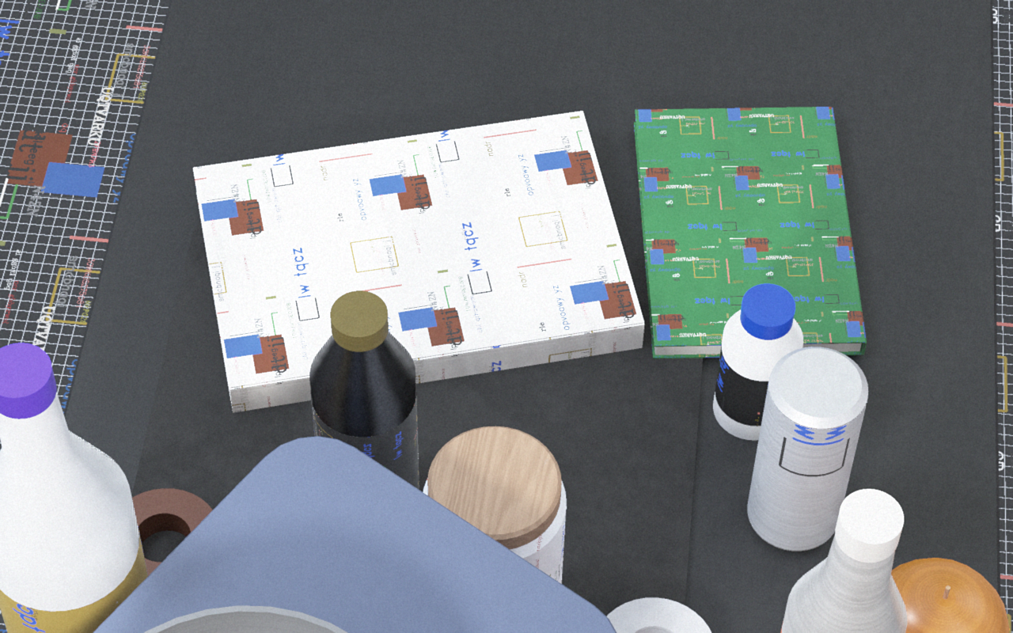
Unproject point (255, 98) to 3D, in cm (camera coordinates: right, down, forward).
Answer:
(-16.3, -14.2, 160.4)

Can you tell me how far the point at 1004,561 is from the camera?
7.999 feet

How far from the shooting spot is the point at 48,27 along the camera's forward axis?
111.89 inches

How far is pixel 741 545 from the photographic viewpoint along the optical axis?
55.51 inches

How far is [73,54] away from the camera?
2817mm

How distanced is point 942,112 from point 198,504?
21.91 inches

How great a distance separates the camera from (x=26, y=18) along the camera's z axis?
9.349 feet

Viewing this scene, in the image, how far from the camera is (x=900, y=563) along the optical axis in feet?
4.607

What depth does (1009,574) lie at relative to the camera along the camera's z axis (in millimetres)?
2429

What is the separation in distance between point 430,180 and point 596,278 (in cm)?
12.6

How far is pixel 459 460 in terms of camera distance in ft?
4.159

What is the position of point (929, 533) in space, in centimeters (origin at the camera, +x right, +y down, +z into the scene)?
(24.3, 12.5, 141.6)

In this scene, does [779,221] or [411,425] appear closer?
[411,425]

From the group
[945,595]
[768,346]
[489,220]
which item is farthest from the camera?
[489,220]

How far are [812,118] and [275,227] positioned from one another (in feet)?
1.155

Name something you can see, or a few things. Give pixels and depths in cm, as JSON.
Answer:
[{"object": "bottle", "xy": [366, 386], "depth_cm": 129.4}, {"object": "can", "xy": [806, 447], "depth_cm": 131.8}]

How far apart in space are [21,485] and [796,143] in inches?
24.13

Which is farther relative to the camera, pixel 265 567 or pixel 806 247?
pixel 806 247
